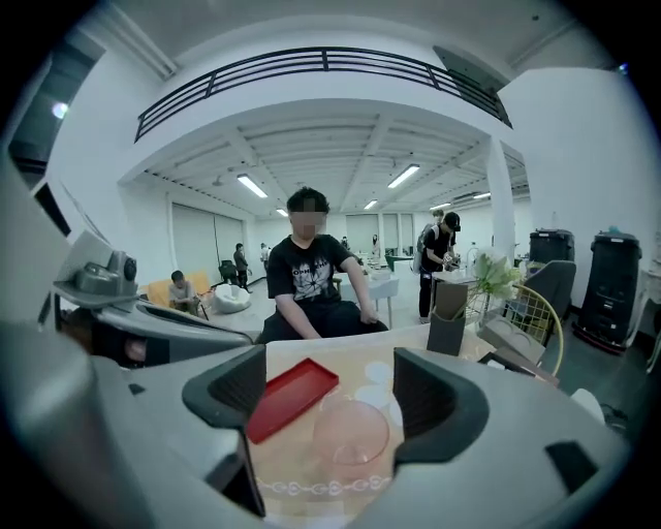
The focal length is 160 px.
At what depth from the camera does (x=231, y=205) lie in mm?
3902

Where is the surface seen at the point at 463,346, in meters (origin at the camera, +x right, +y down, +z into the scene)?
(0.339, 0.200, 0.304)

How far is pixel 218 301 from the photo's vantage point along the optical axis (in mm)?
2754

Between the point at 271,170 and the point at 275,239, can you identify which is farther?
the point at 275,239

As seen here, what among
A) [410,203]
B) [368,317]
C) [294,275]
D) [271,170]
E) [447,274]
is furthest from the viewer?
[410,203]

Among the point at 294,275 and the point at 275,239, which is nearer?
the point at 294,275

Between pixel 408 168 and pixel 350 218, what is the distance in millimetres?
2497

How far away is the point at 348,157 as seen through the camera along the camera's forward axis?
8.004 feet

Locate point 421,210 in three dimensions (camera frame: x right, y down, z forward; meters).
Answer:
(3.113, -2.009, 4.729)

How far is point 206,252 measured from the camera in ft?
10.48

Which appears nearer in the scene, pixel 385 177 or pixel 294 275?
pixel 294 275

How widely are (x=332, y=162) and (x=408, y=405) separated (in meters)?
3.34

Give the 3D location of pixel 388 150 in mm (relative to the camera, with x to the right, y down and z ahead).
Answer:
(1028, -2114, 2296)

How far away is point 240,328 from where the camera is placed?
7.443ft

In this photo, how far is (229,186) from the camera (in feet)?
9.29

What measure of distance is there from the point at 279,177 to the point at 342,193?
2027 mm

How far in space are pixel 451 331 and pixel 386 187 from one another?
184.32 inches

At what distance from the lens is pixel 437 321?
0.33 metres

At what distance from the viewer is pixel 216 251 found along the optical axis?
3.60 meters

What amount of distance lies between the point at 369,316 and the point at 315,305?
0.948 ft

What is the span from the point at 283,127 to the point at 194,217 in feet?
9.34

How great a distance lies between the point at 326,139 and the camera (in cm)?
196.7

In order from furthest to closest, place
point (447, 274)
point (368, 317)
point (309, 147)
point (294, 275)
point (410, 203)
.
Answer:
point (410, 203), point (309, 147), point (447, 274), point (294, 275), point (368, 317)
